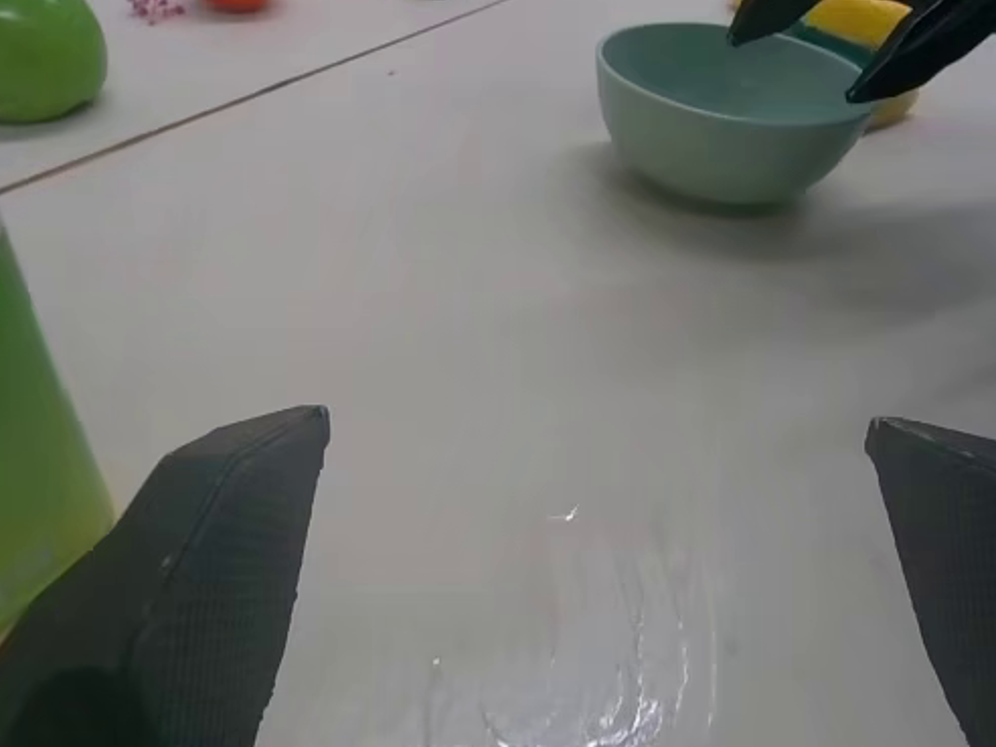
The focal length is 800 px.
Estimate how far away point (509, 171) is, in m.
0.375
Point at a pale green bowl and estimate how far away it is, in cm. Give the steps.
Position in the image: (701, 134)
Edge pixels: (601, 95), (859, 136)
Size in the image = √((859 - 601)² + (136 - 95)²) = 261 px
Real size ≈ 11.0 cm
Distance = focal length × real size / size in the image = 800 × 11.0 / 261 = 33.7 cm
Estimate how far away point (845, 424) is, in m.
0.258
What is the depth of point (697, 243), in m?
0.337
